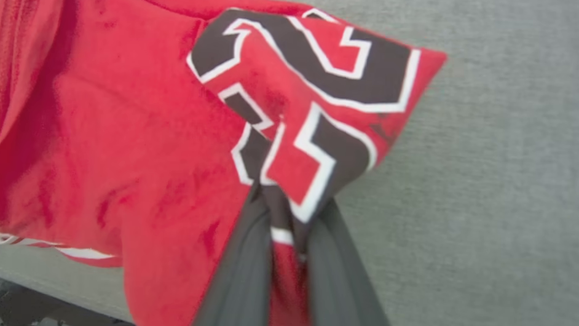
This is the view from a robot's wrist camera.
How far does the garment located at (97, 122) lie from the point of view of this shot? Roughly is fine. Reply in plain English. The garment located at (97, 122) sits 14 cm from the camera.
Quick one: depth of the spot at pixel (397, 22)? Roughly is fine. Reply in plain English. The spot at pixel (397, 22) appears at a camera distance of 15 cm.
Could you estimate how far the spot at pixel (16, 134) is from the camera? Roughly is fine. Reply in plain English. The spot at pixel (16, 134) appears at a camera distance of 14 cm.
Determine whether the spot at pixel (270, 37) is positioned farther from the camera than the spot at pixel (509, 64). Return a boolean. false
